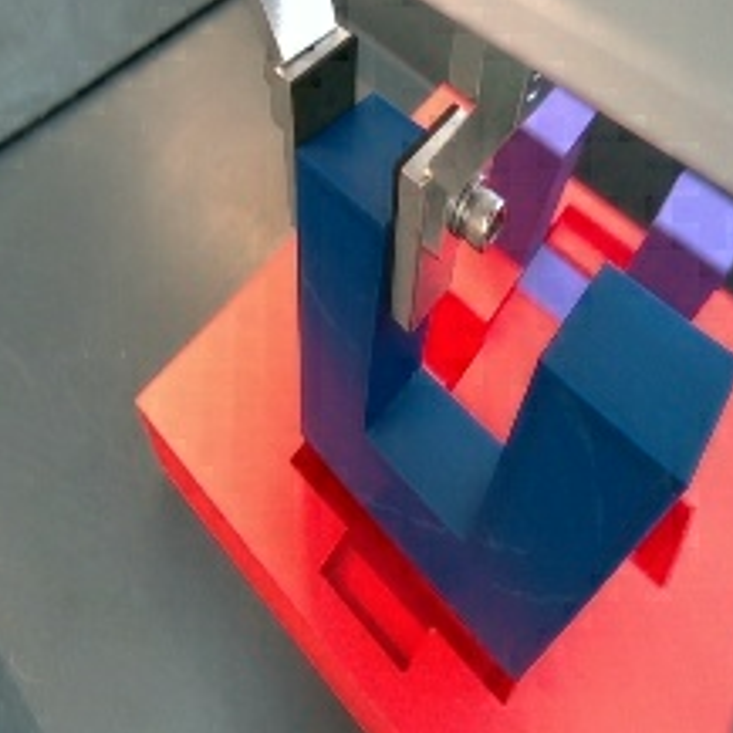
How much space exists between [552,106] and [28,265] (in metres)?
0.297

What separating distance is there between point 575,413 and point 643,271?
0.488 feet

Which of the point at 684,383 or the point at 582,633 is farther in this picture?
the point at 582,633

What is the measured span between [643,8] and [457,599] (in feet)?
0.462

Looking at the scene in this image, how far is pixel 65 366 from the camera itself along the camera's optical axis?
280mm

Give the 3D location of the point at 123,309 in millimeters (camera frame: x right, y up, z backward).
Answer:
(-142, 25, -299)

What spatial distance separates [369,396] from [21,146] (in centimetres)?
32.0

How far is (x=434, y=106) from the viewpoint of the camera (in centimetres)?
31.6

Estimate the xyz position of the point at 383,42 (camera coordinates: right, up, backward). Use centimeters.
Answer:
(1.3, 19.7, -42.3)

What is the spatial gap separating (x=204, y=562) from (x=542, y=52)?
0.226 m

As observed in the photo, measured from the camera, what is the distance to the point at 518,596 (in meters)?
0.147

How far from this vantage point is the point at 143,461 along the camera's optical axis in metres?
0.264

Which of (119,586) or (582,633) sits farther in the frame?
(119,586)

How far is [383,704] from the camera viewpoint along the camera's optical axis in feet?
0.597

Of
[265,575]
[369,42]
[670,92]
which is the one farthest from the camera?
[369,42]

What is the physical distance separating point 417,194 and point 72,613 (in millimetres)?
218

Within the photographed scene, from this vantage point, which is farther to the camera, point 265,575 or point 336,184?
point 265,575

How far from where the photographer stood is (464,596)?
169mm

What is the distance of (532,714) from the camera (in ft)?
0.609

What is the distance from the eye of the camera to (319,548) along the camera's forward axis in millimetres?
202

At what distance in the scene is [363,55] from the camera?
41.9 centimetres

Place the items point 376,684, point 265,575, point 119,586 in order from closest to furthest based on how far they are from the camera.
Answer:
point 376,684
point 265,575
point 119,586

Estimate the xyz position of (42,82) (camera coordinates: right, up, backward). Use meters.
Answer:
(-0.225, 0.148, -0.349)
